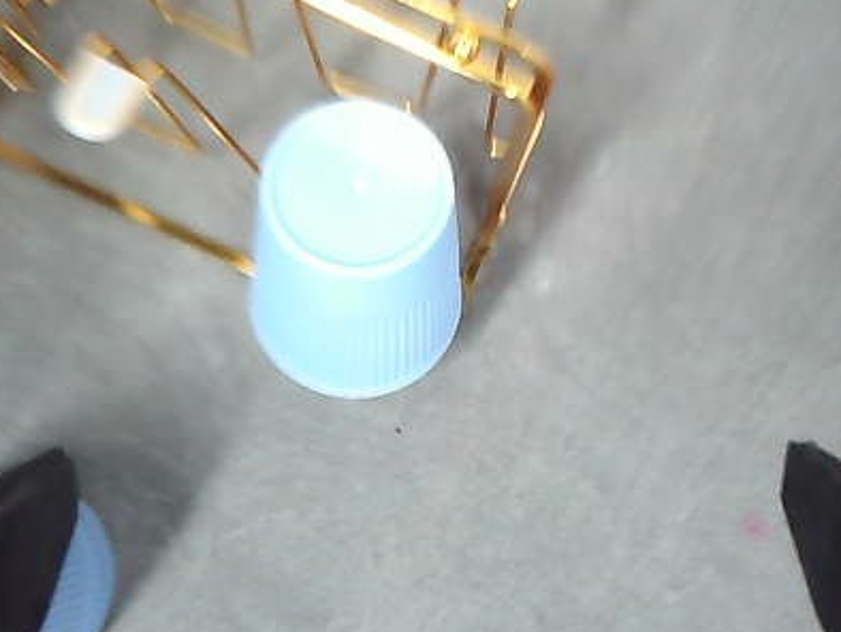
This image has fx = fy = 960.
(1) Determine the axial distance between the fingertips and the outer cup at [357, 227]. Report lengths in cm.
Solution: 15.1
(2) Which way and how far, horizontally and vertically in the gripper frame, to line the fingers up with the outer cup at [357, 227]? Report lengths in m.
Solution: 0.021 left; 0.021 down
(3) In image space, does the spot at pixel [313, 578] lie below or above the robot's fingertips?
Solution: below
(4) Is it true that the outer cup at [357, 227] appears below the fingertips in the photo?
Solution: no
